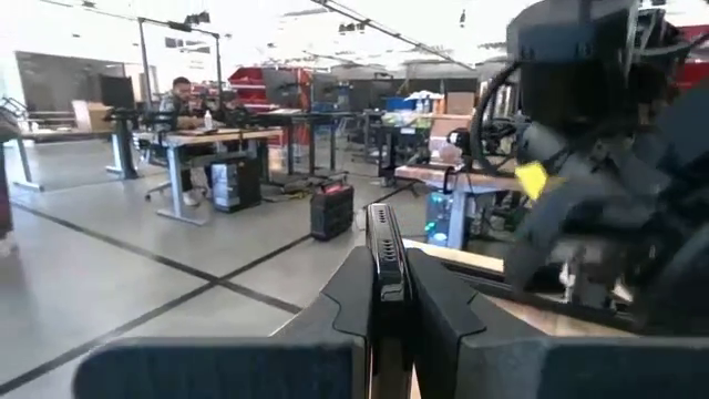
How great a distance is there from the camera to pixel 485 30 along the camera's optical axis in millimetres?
4621

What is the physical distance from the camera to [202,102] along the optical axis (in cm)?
379.2

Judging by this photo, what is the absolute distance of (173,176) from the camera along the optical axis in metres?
3.535

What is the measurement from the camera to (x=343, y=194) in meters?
3.301

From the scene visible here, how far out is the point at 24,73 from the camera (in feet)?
13.269

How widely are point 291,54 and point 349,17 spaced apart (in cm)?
92.6

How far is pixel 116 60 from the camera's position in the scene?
14.778 feet

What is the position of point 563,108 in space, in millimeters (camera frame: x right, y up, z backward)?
(118, 54, -202)

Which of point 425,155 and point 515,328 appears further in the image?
point 425,155

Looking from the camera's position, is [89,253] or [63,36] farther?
[63,36]

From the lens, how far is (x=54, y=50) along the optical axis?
4271 mm

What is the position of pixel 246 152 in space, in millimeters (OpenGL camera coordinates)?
(-1278, 584, -4155)

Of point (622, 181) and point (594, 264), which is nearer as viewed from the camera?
point (594, 264)

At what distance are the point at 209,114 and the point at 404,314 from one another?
13.392 ft

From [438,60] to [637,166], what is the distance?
515.3cm

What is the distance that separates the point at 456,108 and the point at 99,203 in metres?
4.304

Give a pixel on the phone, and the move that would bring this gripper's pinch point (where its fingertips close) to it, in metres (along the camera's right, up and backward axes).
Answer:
(384, 249), offset (-0.002, 0.006, 0.010)

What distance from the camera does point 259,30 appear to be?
481.7cm
